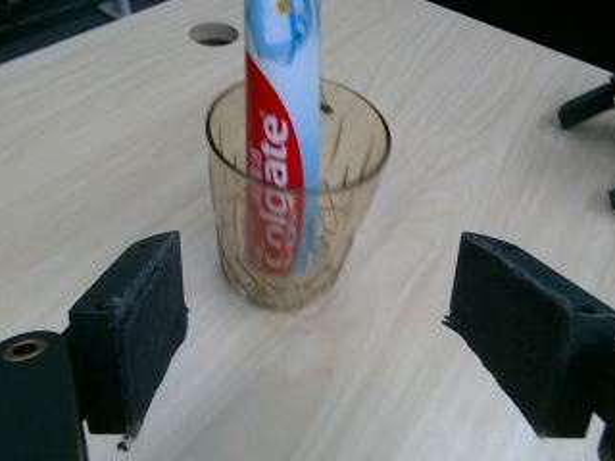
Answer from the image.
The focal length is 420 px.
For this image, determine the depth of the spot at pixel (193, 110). The spot at pixel (193, 110) sits about 0.332 metres away.
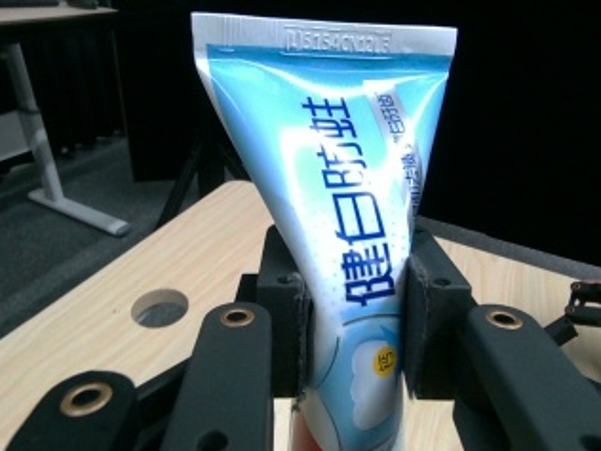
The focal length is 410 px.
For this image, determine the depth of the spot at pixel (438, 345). The spot at pixel (438, 345) sits about 0.077 metres away.
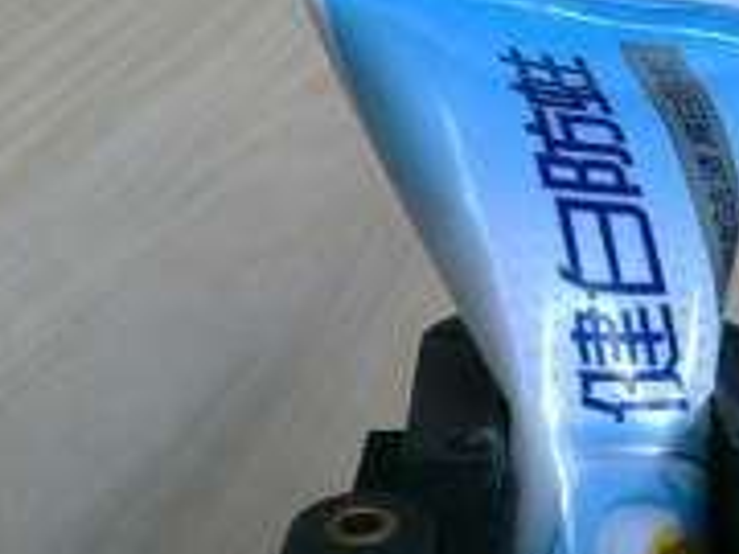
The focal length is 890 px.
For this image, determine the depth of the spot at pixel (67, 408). The spot at pixel (67, 408) sits about 0.160 metres away.
